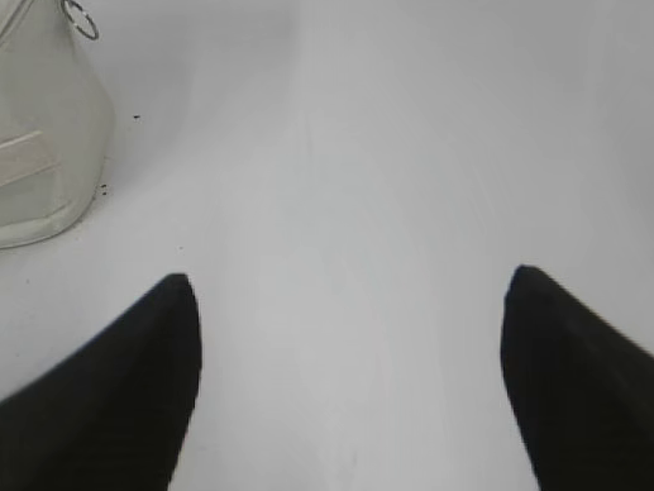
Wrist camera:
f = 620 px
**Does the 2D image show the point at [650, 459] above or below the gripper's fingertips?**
The point at [650, 459] appears below the gripper's fingertips in the 2D image.

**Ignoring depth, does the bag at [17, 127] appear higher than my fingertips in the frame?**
Yes.

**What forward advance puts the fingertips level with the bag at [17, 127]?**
211 millimetres forward.

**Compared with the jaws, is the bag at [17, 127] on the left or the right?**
The bag at [17, 127]? left.

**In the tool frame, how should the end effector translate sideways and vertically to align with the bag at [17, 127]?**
Move the gripper 168 millimetres left and 29 millimetres down.

